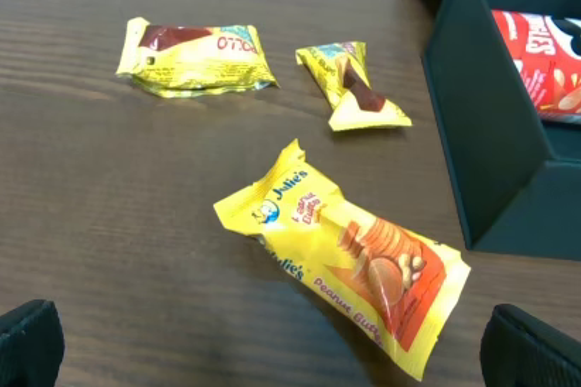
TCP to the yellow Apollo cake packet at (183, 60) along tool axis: 23 cm
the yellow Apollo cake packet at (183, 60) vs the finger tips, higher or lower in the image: Higher
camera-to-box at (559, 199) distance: 21 cm
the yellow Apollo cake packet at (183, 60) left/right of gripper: Left
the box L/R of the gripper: Right
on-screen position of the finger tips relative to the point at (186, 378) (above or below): Above
